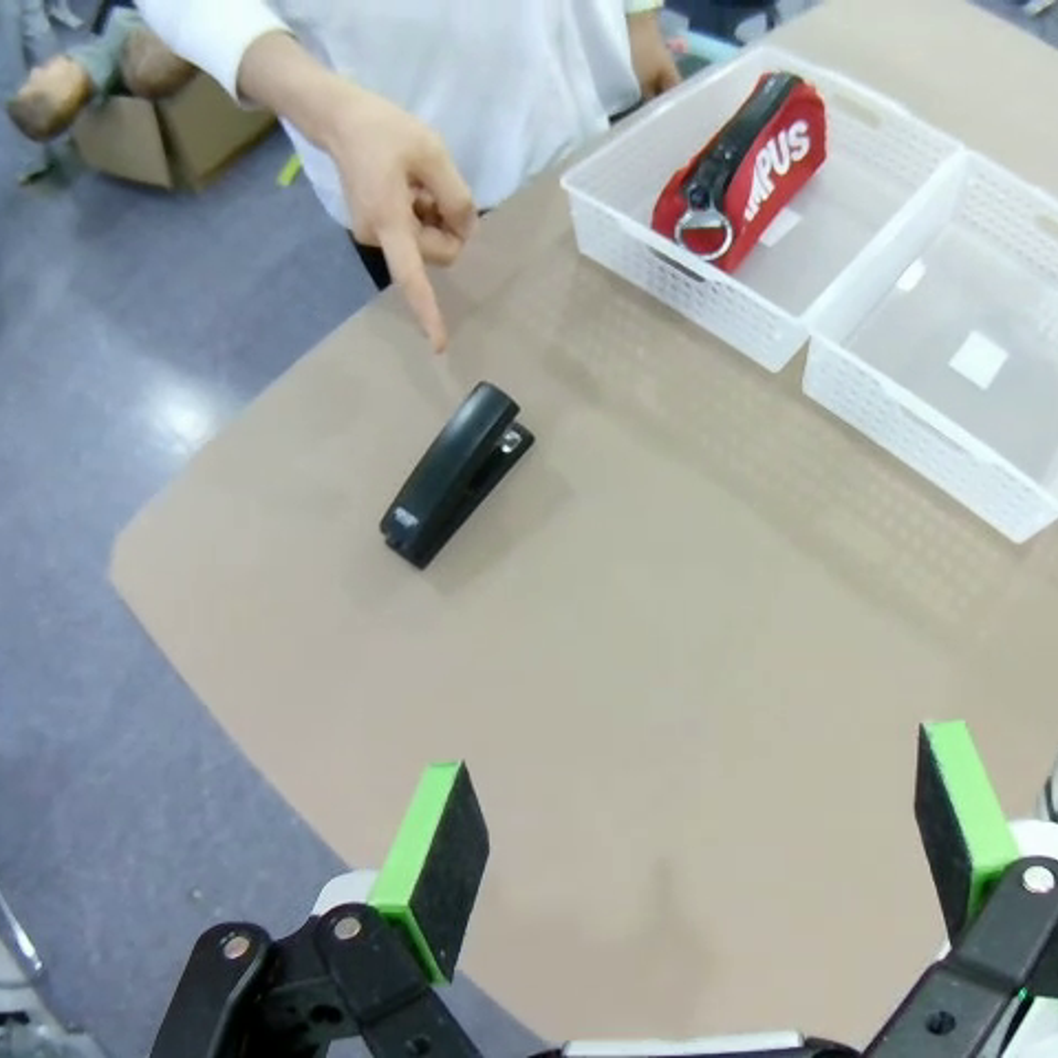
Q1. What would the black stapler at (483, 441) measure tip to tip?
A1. 4.6 in.

